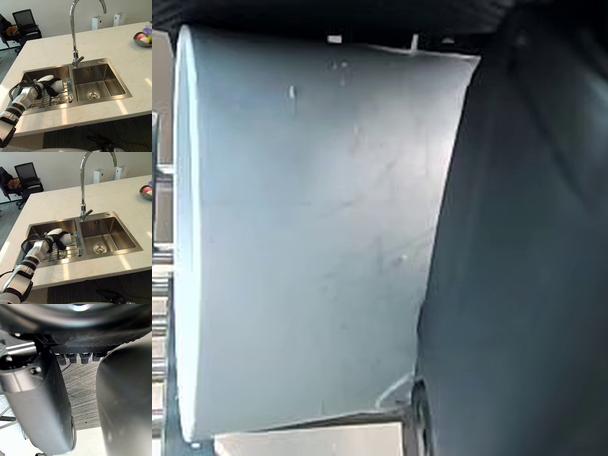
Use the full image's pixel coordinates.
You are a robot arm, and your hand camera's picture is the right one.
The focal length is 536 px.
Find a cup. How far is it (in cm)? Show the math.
Location: (297, 247)
Edges: (290, 427), (328, 46)
Apparent size = sqrt((328 - 290)**2 + (427 - 46)**2) = 383 px
True size ~ 5.8 cm
Distance from the camera = focal length * true size / apparent size = 536 * 5.8 / 383 = 8.1 cm
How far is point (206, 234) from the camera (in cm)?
7.2
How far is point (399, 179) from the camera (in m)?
0.077
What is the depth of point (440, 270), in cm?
6.9
